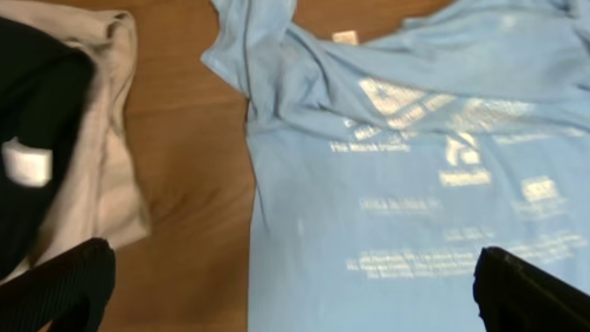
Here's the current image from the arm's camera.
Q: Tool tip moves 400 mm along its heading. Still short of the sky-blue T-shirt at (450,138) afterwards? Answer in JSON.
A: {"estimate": false}
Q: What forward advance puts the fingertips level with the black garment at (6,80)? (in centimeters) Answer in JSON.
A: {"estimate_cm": 20.9}
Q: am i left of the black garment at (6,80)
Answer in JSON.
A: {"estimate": false}
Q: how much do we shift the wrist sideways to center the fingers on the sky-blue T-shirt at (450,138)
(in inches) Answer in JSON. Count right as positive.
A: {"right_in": 6.7}
